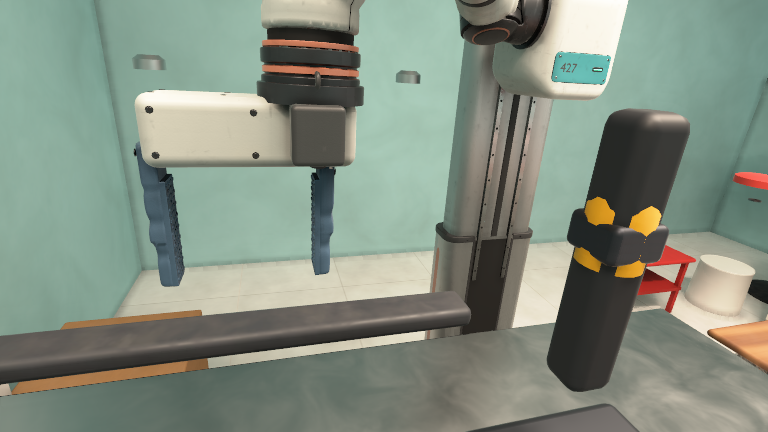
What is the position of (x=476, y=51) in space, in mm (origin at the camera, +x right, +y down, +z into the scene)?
(195, -346, 826)

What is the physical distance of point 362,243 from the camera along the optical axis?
2804mm

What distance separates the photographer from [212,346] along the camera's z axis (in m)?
0.459

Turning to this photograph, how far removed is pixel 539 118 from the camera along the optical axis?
35.84 inches

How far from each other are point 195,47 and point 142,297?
140.5 centimetres

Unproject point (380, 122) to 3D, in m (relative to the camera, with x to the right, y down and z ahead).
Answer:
(-0.023, -0.602, 2.531)

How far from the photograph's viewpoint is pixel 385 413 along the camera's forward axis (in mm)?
397

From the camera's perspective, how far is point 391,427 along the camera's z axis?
382mm

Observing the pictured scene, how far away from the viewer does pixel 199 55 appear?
2137 mm

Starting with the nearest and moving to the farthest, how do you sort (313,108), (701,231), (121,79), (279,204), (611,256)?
(611,256), (313,108), (121,79), (279,204), (701,231)

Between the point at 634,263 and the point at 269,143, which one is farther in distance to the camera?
the point at 269,143

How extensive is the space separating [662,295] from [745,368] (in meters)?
2.477

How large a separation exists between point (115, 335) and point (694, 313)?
9.616 feet

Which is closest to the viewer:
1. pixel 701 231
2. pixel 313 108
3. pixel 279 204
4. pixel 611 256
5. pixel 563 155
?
pixel 611 256

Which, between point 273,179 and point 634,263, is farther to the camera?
point 273,179

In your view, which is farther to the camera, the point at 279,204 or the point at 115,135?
the point at 279,204

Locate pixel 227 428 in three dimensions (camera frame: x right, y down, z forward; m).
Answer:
(-0.148, 0.200, 0.370)

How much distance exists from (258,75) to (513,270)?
1.864 m

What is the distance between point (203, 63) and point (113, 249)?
1.100 metres

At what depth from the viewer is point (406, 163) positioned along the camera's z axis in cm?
267.8

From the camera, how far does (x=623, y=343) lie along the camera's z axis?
527mm

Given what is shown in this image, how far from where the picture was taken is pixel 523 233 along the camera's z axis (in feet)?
3.314

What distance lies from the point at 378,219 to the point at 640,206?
8.537 ft
